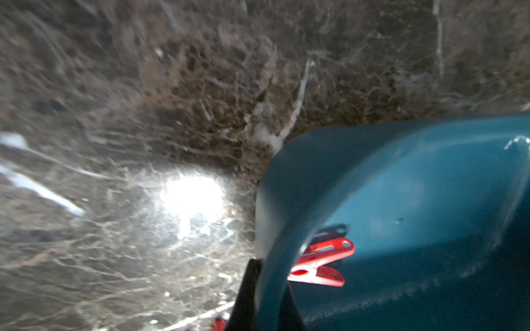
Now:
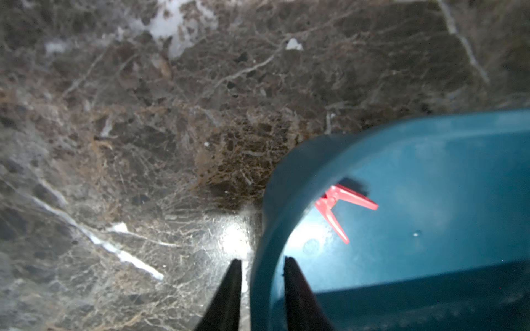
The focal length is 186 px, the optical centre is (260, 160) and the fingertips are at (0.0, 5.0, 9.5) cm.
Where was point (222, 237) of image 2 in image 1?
[167, 176]
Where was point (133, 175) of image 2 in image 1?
[37, 67]
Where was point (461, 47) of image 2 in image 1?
[436, 32]
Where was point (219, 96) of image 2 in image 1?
out of view
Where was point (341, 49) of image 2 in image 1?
out of view
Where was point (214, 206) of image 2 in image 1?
[160, 137]
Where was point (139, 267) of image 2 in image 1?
[46, 198]
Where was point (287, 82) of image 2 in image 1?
[275, 4]
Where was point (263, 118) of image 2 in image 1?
[238, 41]
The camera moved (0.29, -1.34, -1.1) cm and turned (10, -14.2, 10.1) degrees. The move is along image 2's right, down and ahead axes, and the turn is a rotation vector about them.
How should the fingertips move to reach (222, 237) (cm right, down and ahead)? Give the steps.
Same point in image 1: (167, 176)
Lens distortion: small, but non-square pixels can throw off triangulation
Depth ≈ 12.1 cm
Right of the camera ≈ -2.5 cm
Down from the camera ≈ 4.7 cm
From the fingertips = (right, down, depth) - fingertips = (-2.5, 4.7, 12.1) - (0.0, 5.0, 9.5) = (-2.5, -0.3, 2.6) cm
Between the fingers? no
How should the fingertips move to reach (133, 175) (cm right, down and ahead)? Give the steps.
Same point in image 1: (37, 67)
Lens distortion: small, but non-square pixels can throw off triangulation
Depth ≈ 10.7 cm
Right of the camera = (x - centre x) × depth / focal length = (133 - 260) × 10.7 / 186 = -7.3 cm
Down from the camera = (y - centre y) × depth / focal length = (175 - 160) × 10.7 / 186 = 0.9 cm
From the fingertips = (right, down, depth) - fingertips = (-7.3, 0.9, 10.7) - (0.0, 5.0, 9.5) = (-7.3, -4.1, 1.2) cm
Between the fingers? no
